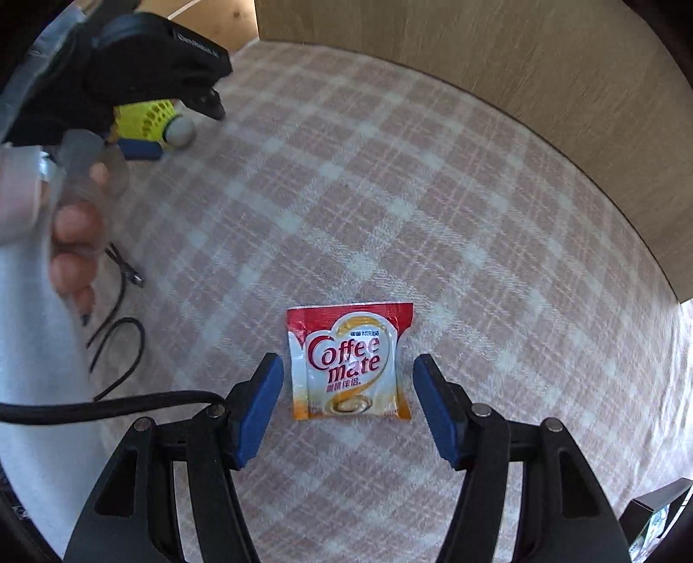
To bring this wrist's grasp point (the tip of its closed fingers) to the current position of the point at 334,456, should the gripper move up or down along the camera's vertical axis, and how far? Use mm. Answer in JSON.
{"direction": "down", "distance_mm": 52}

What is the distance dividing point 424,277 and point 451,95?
0.143 metres

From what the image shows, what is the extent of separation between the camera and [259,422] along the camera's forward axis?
7.9 centimetres

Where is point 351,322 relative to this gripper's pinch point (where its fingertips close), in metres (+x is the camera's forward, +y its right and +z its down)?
(0.001, 0.001, -0.020)

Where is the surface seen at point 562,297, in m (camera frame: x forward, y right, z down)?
(0.122, 0.129, 0.005)

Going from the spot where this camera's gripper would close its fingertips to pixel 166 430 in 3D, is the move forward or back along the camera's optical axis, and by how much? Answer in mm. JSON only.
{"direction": "back", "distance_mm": 66}

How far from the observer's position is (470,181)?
0.137m

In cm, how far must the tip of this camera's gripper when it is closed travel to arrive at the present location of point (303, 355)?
2.3

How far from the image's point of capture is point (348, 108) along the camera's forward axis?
15.3 centimetres

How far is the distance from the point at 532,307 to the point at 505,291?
0.021 meters

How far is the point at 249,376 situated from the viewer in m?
0.132

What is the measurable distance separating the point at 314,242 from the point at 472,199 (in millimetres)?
93

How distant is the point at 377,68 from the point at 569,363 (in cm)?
25.0

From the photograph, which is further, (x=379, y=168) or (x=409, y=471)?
(x=379, y=168)

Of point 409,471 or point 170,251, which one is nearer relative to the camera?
point 409,471

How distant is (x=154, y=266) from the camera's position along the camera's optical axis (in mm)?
149

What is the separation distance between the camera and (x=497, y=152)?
138 mm

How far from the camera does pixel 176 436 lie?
0.062 metres

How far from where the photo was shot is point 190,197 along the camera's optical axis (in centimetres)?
15.4

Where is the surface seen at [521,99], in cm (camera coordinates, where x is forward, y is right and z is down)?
(12.4, 12.5, -13.6)

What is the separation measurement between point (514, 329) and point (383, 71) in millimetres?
205

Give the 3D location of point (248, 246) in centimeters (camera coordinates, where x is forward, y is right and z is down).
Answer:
(14.3, -5.6, -2.4)

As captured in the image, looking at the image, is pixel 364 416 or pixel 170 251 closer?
pixel 364 416

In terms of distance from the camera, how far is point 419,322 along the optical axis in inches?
5.06

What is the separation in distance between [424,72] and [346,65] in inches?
2.48
